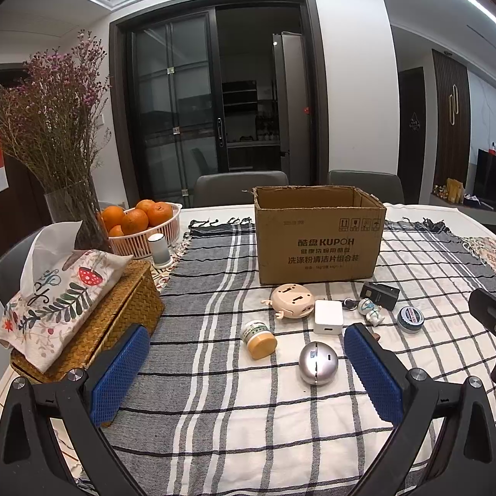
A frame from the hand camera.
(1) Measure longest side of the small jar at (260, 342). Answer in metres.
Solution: around 0.054 m
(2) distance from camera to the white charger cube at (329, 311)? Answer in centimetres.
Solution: around 34.2 cm
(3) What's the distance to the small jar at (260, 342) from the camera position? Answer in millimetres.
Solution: around 289 mm
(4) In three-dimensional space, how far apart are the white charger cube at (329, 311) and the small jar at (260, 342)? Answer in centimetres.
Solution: around 12.4 cm
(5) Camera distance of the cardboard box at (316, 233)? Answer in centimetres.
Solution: around 37.7 cm
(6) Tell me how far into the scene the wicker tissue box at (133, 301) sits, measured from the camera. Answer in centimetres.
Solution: around 30.3 cm
